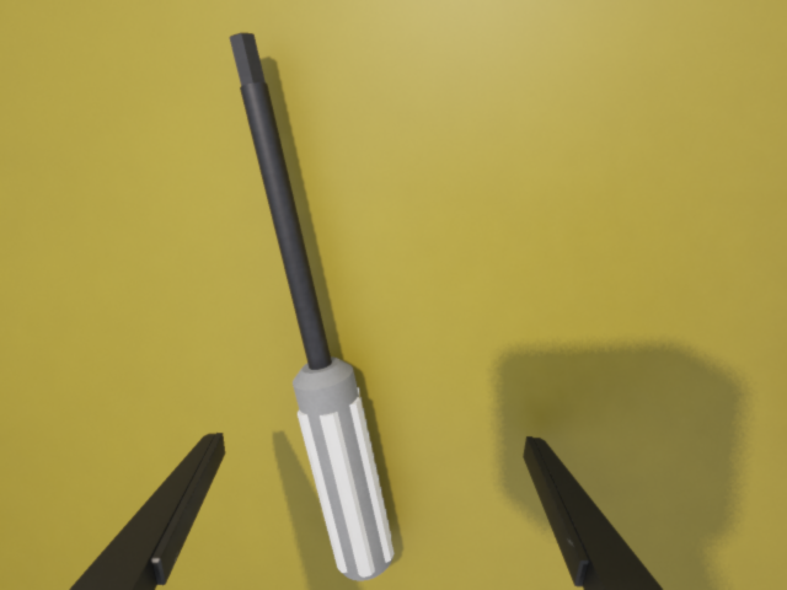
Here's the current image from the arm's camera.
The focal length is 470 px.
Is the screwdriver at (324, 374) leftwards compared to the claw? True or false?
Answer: true
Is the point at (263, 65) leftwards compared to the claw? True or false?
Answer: true
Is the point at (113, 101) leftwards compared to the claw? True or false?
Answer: true
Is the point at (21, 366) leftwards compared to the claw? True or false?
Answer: true
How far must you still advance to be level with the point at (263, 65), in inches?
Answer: The along-axis distance from the fingertips to the point at (263, 65) works out to 1 inch.
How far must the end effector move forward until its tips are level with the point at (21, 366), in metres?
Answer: Looking down the gripper's axis, the fingertips are behind the point at (21, 366) by 0.05 metres.
